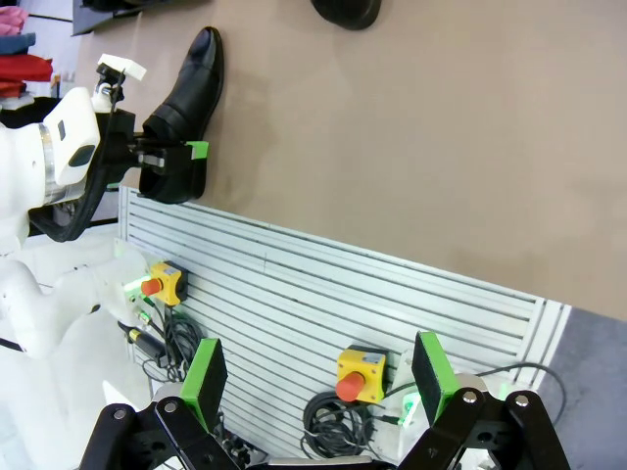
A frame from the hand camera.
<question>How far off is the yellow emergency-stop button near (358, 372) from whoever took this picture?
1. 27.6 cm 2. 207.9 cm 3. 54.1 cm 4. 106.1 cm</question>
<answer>3.</answer>
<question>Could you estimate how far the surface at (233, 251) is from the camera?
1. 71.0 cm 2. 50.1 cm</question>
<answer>1.</answer>
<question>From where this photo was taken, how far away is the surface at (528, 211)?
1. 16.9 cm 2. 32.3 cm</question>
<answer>2.</answer>
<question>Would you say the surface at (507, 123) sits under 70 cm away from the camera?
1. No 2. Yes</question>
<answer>2.</answer>
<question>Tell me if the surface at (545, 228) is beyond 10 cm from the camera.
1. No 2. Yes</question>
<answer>2.</answer>
